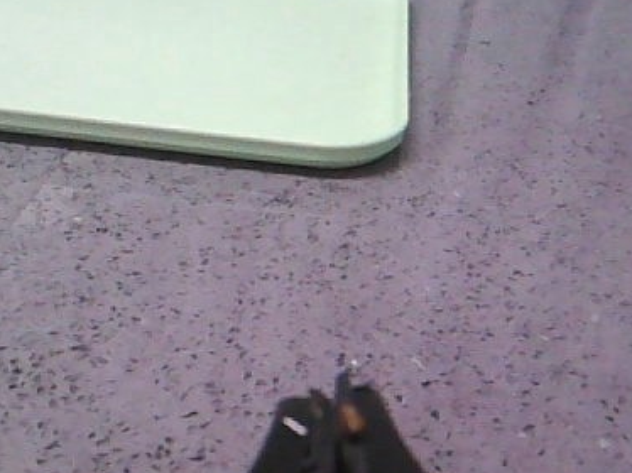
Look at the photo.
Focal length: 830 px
distance camera the surface at (31, 70)
Answer:
~14.6 inches
Find the distance between the surface at (364, 152) and the camera.
Answer:
~12.3 inches
Which of the surface at (541, 281) and the surface at (597, 166) is at the greater distance from the camera?
Answer:
The surface at (597, 166)
Which of the surface at (298, 293) or the surface at (185, 48) is the shorter distance from the camera?
Answer:
The surface at (298, 293)
I need the actual distance from the surface at (31, 70) to the surface at (597, 166), not the on-screen one.
Answer:
~9.8 inches
does the surface at (626, 88) sit further than 7 inches away from the lens
Return a boolean.
Answer:
True
I'm wondering how far the surface at (298, 293) is from the surface at (541, 281).
Answer:
~3.1 inches
